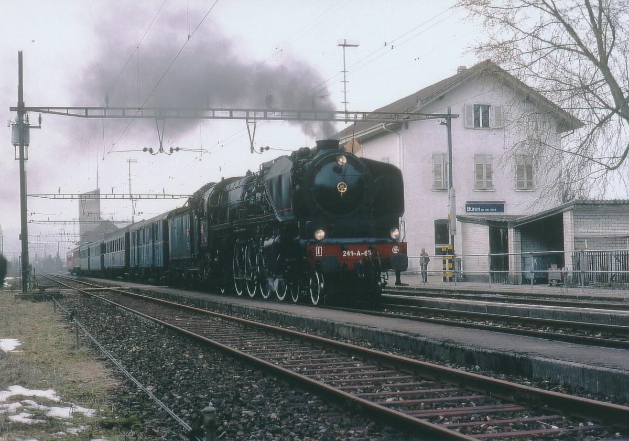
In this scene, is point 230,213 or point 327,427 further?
point 230,213

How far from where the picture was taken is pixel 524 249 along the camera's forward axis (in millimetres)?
25906

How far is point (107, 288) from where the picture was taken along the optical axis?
2731cm

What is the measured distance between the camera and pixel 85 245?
65062 mm

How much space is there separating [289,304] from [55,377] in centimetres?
878

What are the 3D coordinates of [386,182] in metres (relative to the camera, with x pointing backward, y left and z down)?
(-15.89, -1.77, -0.93)

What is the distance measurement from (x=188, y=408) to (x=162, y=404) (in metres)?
0.25

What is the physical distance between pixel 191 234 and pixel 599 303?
14.6m

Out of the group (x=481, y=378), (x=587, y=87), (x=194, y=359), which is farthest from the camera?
(x=587, y=87)

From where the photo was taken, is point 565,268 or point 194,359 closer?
point 194,359

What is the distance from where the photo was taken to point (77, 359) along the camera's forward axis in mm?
9250

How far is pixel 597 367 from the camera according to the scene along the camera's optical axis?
6.14 metres

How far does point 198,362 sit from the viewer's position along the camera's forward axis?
27.6ft

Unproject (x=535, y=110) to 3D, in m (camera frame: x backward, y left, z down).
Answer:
(-19.97, -6.81, -3.38)

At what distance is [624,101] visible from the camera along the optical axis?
61.8 ft

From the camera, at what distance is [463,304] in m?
14.7

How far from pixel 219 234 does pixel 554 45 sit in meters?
11.9

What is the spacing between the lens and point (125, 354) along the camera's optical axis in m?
9.55

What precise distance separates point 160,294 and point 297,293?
804cm

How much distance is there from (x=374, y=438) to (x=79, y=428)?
2.43 metres

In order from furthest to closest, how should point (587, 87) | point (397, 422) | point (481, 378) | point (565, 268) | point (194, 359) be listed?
1. point (565, 268)
2. point (587, 87)
3. point (194, 359)
4. point (481, 378)
5. point (397, 422)

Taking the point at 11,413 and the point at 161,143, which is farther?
the point at 161,143

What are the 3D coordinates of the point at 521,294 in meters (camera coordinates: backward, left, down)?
(-17.83, -5.70, 2.03)
